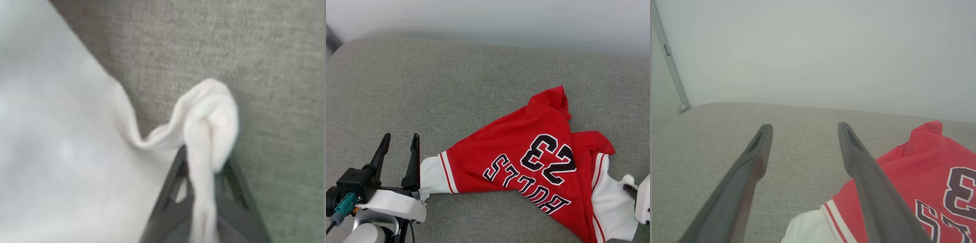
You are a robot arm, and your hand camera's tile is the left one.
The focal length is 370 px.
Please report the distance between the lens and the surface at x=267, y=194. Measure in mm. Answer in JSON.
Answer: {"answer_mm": 95}
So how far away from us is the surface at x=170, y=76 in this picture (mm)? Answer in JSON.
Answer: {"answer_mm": 103}
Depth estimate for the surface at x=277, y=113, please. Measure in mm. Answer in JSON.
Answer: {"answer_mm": 94}
